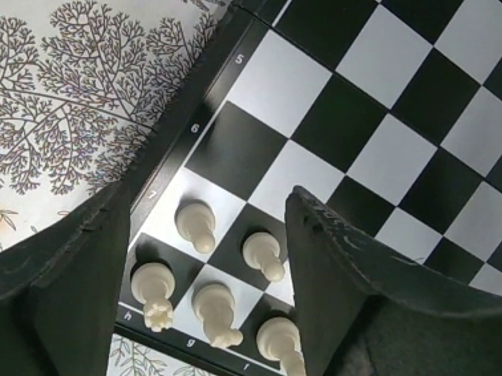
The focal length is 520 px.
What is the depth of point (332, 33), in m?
0.204
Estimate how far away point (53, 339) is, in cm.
8.0
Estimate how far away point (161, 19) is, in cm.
20.5
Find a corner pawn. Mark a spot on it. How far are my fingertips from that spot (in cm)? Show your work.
Where the fingertips would meet: at (205, 197), depth ≈ 14.9 cm
Corner pawn: at (195, 223), depth ≈ 20.3 cm
Ahead = object depth - fingertip depth = 20.3 - 14.9 = 5.4 cm
Right of the fingertips ≈ -0.4 cm
Down from the fingertips ≈ 1.8 cm
Straight-line distance = √(ahead² + right² + down²) = √(5.4² + (-0.4)² + 1.8²) = 5.7 cm
